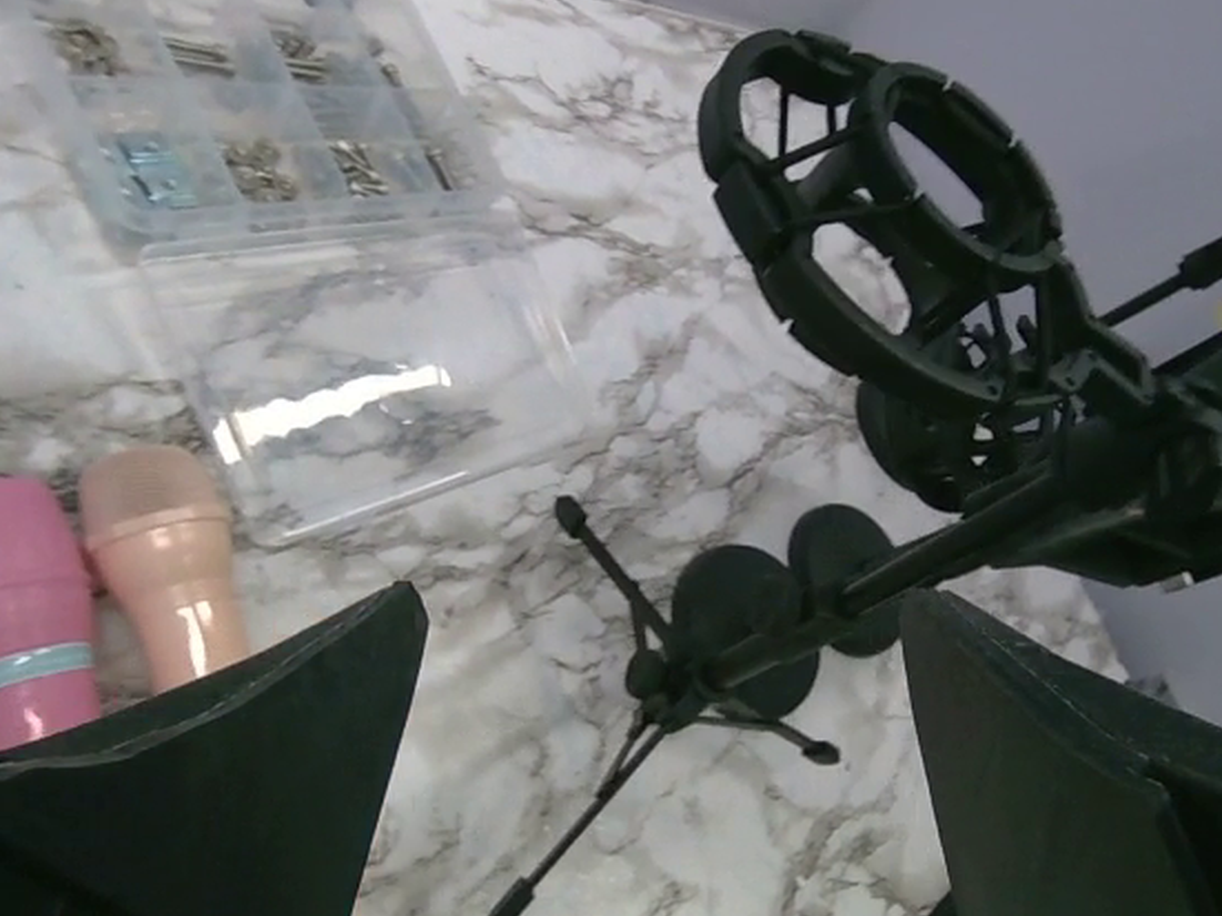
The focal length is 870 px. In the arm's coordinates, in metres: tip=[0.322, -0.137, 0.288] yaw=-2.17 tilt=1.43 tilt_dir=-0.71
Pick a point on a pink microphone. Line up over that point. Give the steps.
Pink microphone: pixel (41, 591)
Where the gripper would land: (249, 823)
Offset right in the picture ≈ -0.090 m
Offset up in the picture ≈ 0.059 m
Picture right, in the arm's axes = (cos(yaw), sin(yaw)) = (cos(-2.17), sin(-2.17)) = (-0.564, -0.826)
Picture up, in the arm's axes = (-sin(yaw), cos(yaw)) = (0.826, -0.564)
Move = offset right × picture right + offset up × picture up = -0.090 × (-0.564, -0.826) + 0.059 × (0.826, -0.564) = (0.099, 0.041) m
Target = tip + move = (0.322, -0.137) + (0.099, 0.041) = (0.421, -0.096) m
Length of the move = √(0.099² + 0.041²) = 0.107 m
Lined up to begin with (within 0.02 m)? 0.107 ≥ 0.02, so no
